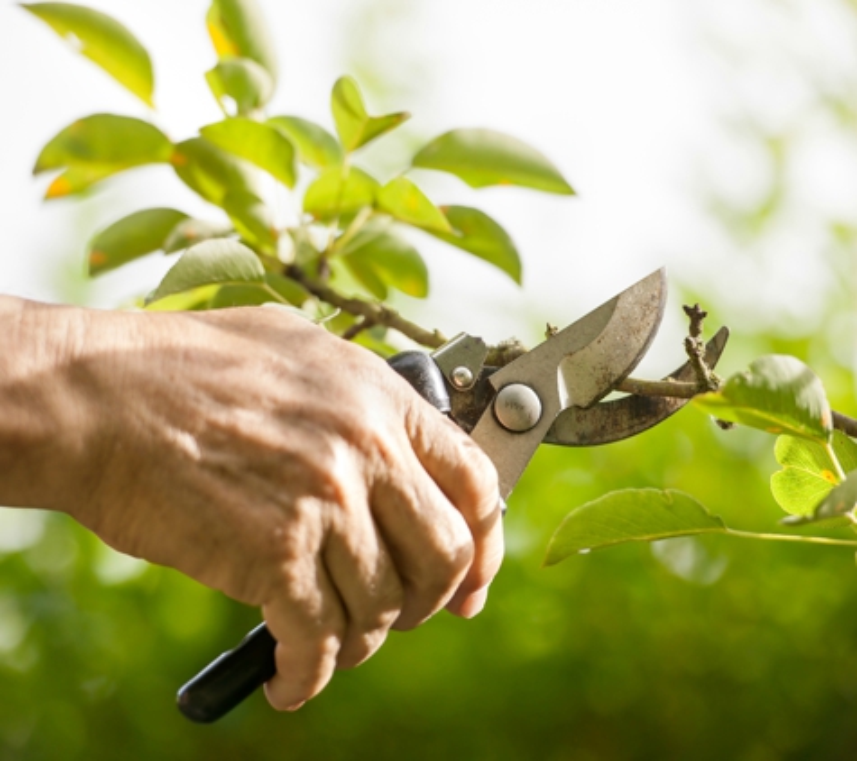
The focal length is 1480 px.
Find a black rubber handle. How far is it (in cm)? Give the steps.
Position in the image: (260, 641)
Edges: (199, 720), (433, 363)
Apparent size = √((433 − 199)² + (720 − 363)²) = 427 px
Real size ≈ 12.5 cm
Distance = focal length × real size ÷ apparent size = 1480 × 12.5 ÷ 427 = 43.3 cm
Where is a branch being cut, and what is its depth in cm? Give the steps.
Position in the image: (367, 309)
Edges: (285, 273), (442, 343)
Apparent size = √((442 − 285)² + (343 − 273)²) = 172 px
Real size ≈ 5.9 cm
Distance = focal length × real size ÷ apparent size = 1480 × 5.9 ÷ 172 = 50.8 cm
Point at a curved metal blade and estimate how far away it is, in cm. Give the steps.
Position in the image: (572, 370)
Edges: (488, 455), (664, 280)
Apparent size = √((664 − 488)² + (455 − 280)²) = 248 px
Real size ≈ 7.8 cm
Distance = focal length × real size ÷ apparent size = 1480 × 7.8 ÷ 248 = 46.5 cm
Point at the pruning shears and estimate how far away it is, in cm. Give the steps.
Position in the image: (507, 426)
Edges: (177, 696), (664, 296)
Apparent size = √((664 − 177)² + (696 − 296)²) = 630 px
Real size ≈ 19.7 cm
Distance = focal length × real size ÷ apparent size = 1480 × 19.7 ÷ 630 = 46.3 cm
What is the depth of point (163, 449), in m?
0.386
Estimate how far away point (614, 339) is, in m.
0.460
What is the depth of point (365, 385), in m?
0.405
